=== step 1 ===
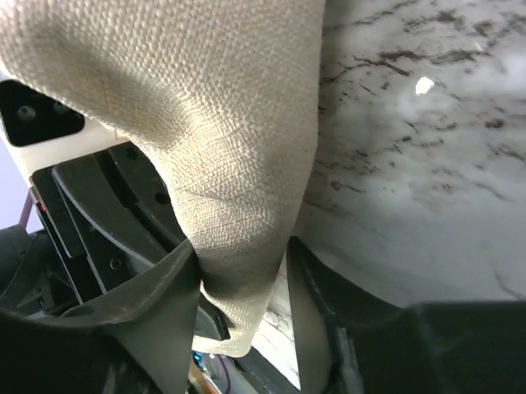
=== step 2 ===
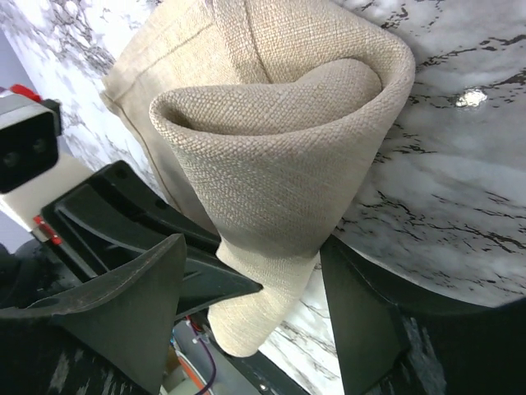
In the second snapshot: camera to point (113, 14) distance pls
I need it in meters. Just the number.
0.196

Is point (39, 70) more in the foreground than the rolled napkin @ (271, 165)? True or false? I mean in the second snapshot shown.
False

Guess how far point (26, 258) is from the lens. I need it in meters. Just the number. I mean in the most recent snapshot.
0.236

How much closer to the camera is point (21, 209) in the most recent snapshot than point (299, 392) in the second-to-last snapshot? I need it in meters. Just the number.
0.103

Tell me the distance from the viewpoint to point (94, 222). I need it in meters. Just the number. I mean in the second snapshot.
0.183

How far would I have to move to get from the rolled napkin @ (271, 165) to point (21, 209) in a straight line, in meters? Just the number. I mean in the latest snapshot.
0.169

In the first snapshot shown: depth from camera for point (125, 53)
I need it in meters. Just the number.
0.070

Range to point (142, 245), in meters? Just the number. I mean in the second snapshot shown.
0.188

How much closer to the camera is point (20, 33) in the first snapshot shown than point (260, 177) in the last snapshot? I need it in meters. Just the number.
0.025

